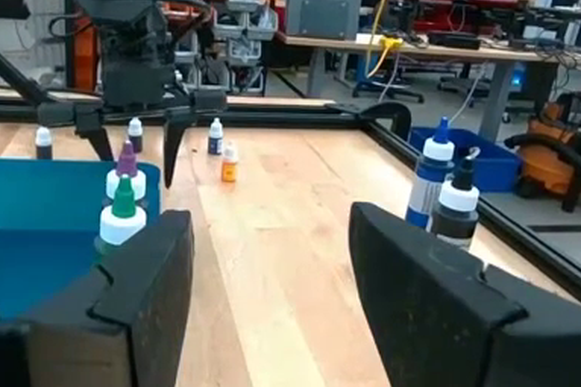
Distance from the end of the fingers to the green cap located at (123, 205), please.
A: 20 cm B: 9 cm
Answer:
A
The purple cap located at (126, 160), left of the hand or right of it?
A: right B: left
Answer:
B
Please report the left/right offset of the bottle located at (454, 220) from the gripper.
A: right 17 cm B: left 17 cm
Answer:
A
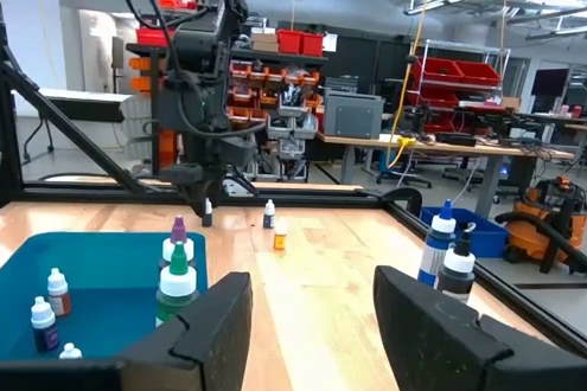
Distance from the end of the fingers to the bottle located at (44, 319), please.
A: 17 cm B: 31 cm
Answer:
B
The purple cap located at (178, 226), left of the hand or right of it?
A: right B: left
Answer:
B
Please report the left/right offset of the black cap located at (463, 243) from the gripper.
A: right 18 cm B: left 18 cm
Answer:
A
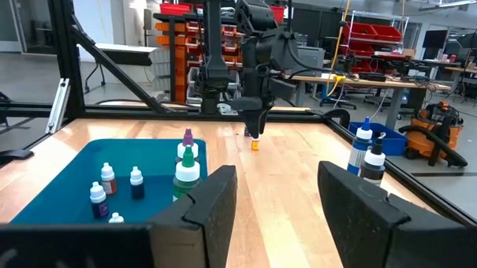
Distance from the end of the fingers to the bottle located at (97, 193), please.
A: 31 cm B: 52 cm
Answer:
A
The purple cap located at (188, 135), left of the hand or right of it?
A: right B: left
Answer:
B
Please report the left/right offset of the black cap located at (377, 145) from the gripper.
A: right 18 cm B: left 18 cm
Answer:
A
